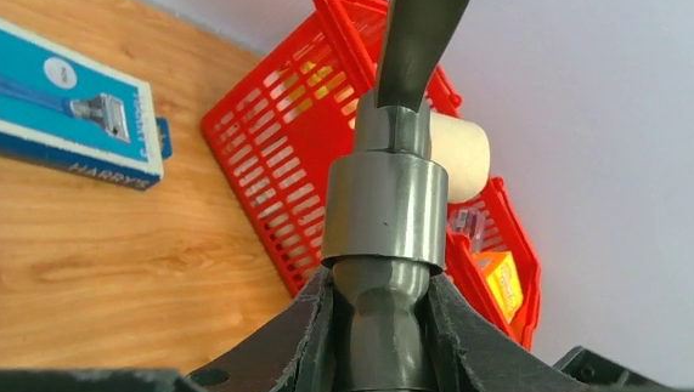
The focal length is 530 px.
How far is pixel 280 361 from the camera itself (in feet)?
0.268

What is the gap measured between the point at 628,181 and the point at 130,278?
677 mm

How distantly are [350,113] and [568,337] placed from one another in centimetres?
50.8

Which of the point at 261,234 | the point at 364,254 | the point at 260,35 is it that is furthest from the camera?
the point at 260,35

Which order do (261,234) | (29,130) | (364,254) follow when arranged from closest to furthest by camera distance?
(364,254), (29,130), (261,234)

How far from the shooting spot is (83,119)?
18.90 inches

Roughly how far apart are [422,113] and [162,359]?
1.393 feet

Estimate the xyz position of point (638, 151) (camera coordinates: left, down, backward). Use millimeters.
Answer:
(-433, -67, -748)

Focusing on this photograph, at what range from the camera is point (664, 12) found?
0.741m

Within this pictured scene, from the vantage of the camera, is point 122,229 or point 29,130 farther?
point 122,229

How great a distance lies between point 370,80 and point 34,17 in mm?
327

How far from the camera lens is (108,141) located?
49.3 cm

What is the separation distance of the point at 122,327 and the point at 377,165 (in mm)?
407

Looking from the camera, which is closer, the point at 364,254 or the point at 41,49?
the point at 364,254

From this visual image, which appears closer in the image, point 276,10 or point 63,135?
point 63,135

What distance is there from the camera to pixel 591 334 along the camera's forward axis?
0.764 m

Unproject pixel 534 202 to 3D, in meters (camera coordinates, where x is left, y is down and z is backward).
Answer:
(-0.299, 0.010, -0.819)

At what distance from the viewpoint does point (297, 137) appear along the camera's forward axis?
1.934ft

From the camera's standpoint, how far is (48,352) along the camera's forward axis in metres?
0.396

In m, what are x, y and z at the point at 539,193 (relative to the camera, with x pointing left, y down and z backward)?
(-0.306, -0.004, -0.817)

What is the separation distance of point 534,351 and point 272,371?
2.689ft

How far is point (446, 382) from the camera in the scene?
0.275 ft

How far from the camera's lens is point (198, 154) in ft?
2.084
